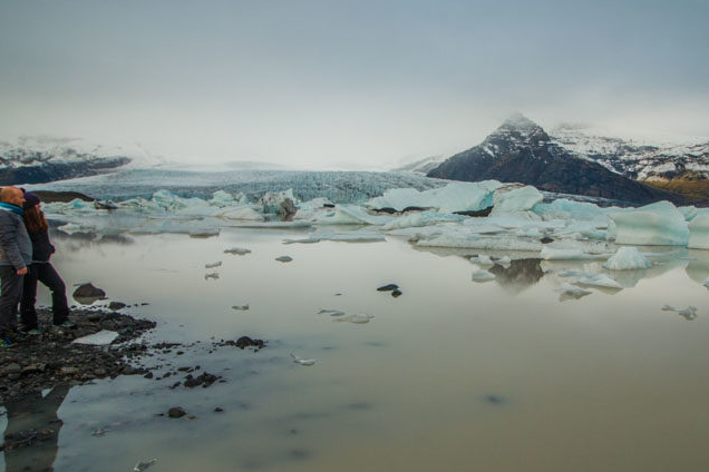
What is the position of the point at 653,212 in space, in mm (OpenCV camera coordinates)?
(7714, -561, 13350)

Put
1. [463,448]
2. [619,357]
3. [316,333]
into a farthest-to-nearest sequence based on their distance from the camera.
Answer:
[316,333] → [619,357] → [463,448]

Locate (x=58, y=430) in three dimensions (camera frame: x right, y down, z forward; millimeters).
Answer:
(-1491, 986, 2507)

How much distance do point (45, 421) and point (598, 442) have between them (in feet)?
9.10

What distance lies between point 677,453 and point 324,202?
29946mm

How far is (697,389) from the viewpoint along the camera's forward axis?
2.99 metres

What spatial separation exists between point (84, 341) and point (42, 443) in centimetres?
176

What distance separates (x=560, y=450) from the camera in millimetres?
2228

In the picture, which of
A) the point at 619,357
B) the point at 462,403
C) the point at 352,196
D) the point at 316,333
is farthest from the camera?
the point at 352,196

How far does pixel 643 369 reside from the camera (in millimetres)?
3370

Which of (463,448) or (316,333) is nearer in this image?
(463,448)

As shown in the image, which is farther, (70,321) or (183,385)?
(70,321)

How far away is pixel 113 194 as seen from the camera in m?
43.6

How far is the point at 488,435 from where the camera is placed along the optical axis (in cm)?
239

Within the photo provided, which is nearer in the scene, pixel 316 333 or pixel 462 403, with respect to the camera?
pixel 462 403

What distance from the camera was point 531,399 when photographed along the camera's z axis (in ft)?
9.32

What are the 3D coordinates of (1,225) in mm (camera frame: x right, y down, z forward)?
(-2832, -66, 4188)

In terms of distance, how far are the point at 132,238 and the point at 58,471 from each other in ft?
41.8

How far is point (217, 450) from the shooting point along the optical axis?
2278mm

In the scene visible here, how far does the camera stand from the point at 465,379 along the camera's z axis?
3.18m

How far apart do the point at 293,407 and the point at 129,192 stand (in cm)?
4513

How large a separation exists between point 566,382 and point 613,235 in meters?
13.4

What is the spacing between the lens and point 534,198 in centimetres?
2293
